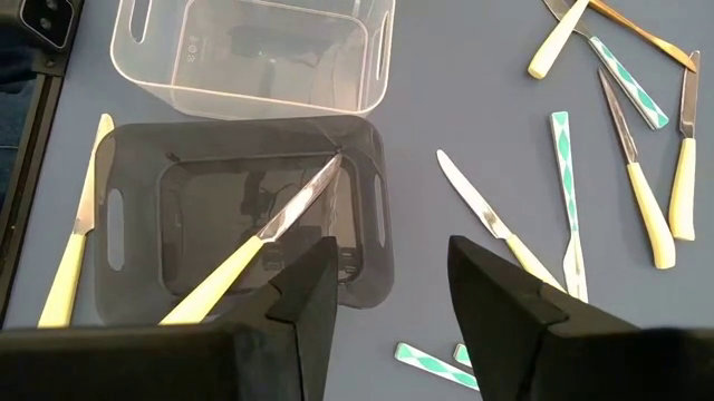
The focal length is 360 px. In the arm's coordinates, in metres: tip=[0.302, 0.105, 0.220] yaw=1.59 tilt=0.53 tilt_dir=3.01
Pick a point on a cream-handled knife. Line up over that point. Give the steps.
Cream-handled knife: pixel (251, 251)
Where the gripper would land: (344, 261)
Offset right in the picture ≈ -0.075 m
Offset up in the picture ≈ 0.008 m
Picture right, in the arm's axes = (cos(yaw), sin(yaw)) = (cos(1.59), sin(1.59)) = (-0.019, 1.000)
Picture up, in the arm's axes = (-sin(yaw), cos(yaw)) = (-1.000, -0.019)
Move = offset right × picture right + offset up × picture up = -0.075 × (-0.019, 1.000) + 0.008 × (-1.000, -0.019) = (-0.007, -0.075) m
Target = tip + move = (0.302, 0.105) + (-0.007, -0.075) = (0.295, 0.030) m
Length of the move = √((-0.007)² + (-0.075)²) = 0.075 m
Already lined up (within 0.02 m)? 0.075 ≥ 0.02, so no
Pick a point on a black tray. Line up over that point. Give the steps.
Black tray: pixel (133, 241)
Where the gripper would land: (344, 261)
Offset right in the picture ≈ -0.181 m
Offset up in the picture ≈ 0.016 m
Picture right, in the arm's axes = (cos(yaw), sin(yaw)) = (cos(1.59), sin(1.59)) = (-0.019, 1.000)
Picture up, in the arm's axes = (-sin(yaw), cos(yaw)) = (-1.000, -0.019)
Move = offset right × picture right + offset up × picture up = -0.181 × (-0.019, 1.000) + 0.016 × (-1.000, -0.019) = (-0.013, -0.181) m
Target = tip + move = (0.302, 0.105) + (-0.013, -0.181) = (0.289, -0.076) m
Length of the move = √((-0.013)² + (-0.181)²) = 0.181 m
Already lined up (within 0.02 m)? 0.181 ≥ 0.02, so no
